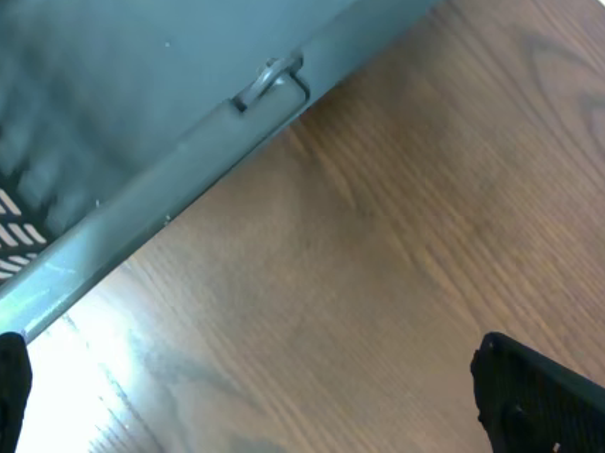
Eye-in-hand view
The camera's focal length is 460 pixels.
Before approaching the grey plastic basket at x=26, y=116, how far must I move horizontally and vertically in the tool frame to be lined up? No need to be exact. 187 millimeters left, 34 millimeters down
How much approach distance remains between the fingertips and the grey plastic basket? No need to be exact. ~304 millimeters
